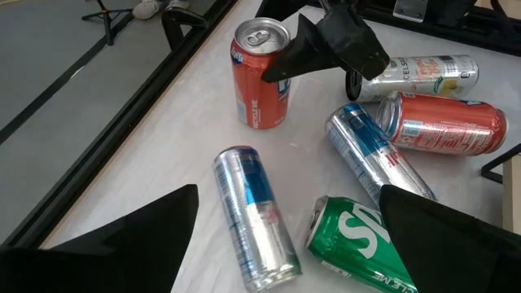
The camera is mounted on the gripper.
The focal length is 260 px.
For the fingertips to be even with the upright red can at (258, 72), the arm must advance 17 cm.
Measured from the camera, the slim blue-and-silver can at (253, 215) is 24 cm away.
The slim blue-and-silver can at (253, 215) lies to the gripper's left.
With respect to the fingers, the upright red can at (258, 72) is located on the left.
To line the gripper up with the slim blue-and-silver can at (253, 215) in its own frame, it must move 8 cm down.
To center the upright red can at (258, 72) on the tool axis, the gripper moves 1 cm left and 4 cm up.
